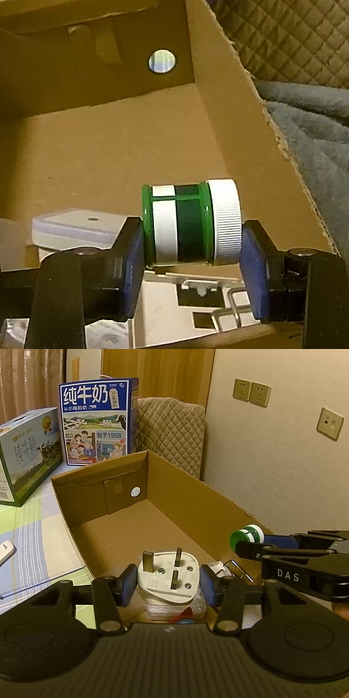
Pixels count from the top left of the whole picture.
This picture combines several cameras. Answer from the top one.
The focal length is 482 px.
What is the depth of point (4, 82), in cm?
42.6
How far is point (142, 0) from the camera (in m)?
0.405
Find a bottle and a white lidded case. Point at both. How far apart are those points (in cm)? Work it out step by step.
Bottle: pixel (191, 220), depth ≈ 14.4 cm
White lidded case: pixel (81, 228), depth ≈ 27.5 cm
Difference across the image ≈ 7.4 cm
Depth difference = 27.5 − 14.4 = 13.1 cm
Distance = √(difference across the image² + depth difference²) = √(7.4² + 13.1²) = 15.0 cm
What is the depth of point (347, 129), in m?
0.740
